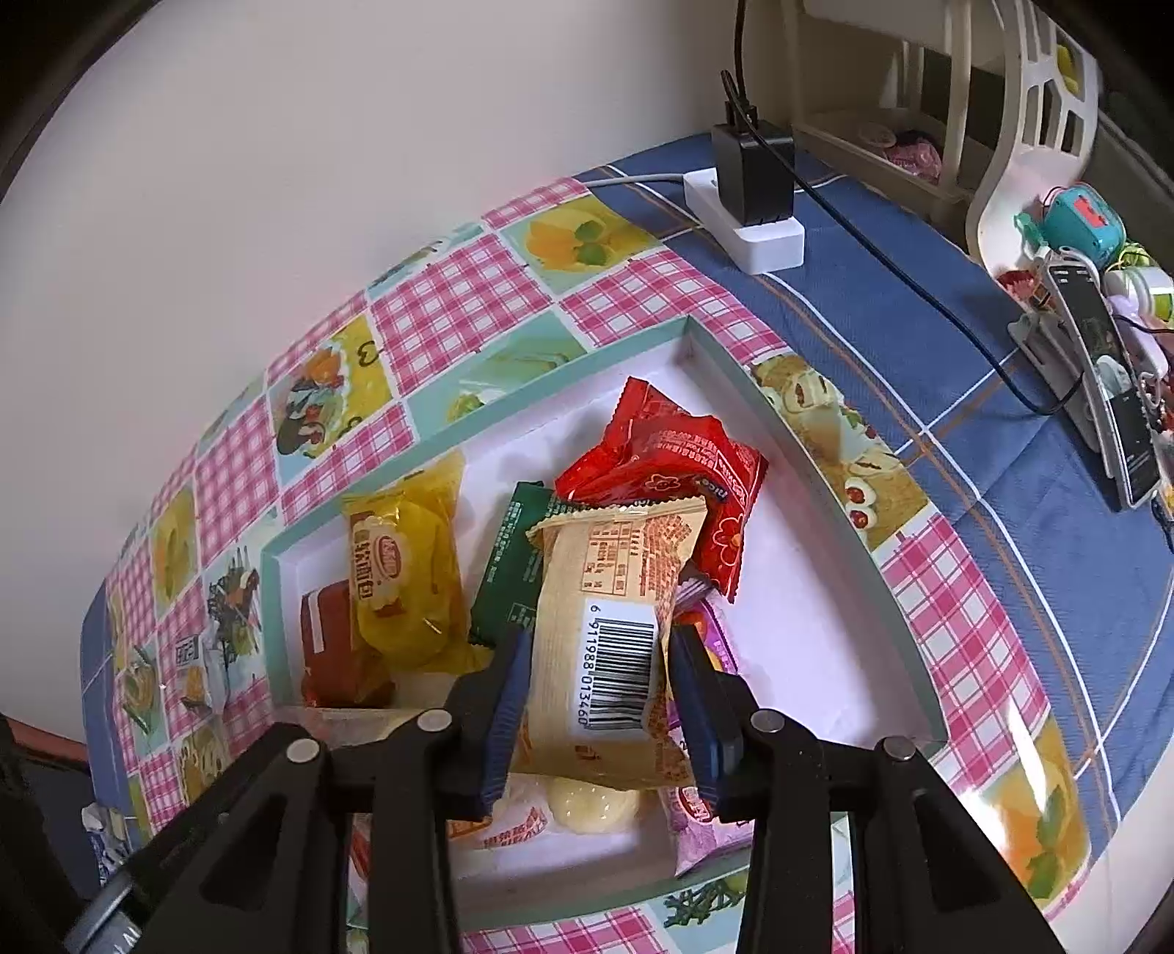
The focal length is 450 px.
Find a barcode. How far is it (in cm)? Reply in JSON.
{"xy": [621, 677], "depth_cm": 11.7}
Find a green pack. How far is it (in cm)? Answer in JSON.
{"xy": [507, 594], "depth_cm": 18.1}
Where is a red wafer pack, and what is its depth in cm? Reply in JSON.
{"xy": [658, 452], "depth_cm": 15.7}
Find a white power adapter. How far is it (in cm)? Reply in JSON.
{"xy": [772, 246], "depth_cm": 23.7}
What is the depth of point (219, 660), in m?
0.245
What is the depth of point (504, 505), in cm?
22.8
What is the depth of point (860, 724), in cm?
15.0
